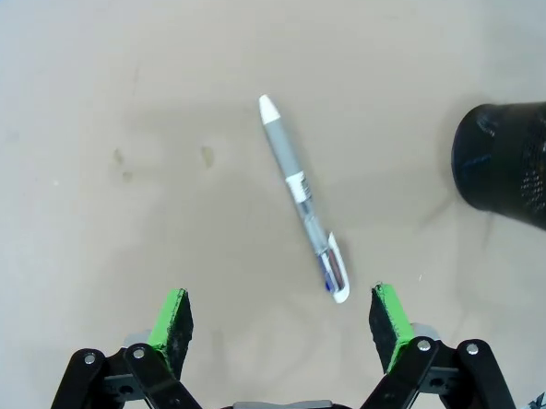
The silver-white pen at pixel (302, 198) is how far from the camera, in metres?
About 0.204 metres
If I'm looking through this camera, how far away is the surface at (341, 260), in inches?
About 8.5 inches
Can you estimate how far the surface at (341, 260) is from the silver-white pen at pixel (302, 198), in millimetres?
About 50 millimetres
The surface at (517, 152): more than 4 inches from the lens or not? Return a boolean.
True
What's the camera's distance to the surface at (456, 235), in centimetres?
About 22.4 centimetres
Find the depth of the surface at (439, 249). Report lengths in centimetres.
About 22.4 centimetres
